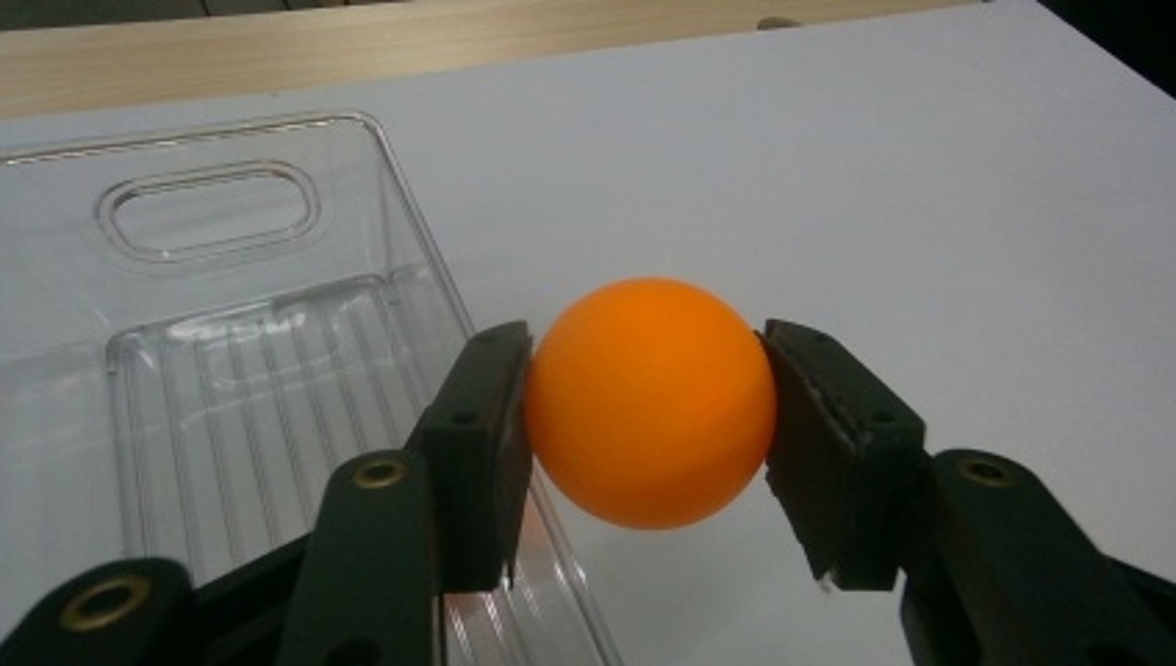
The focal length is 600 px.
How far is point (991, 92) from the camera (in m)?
0.408
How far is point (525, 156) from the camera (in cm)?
28.3
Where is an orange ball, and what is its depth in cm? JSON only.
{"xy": [650, 389], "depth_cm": 7.0}
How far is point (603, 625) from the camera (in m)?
0.179
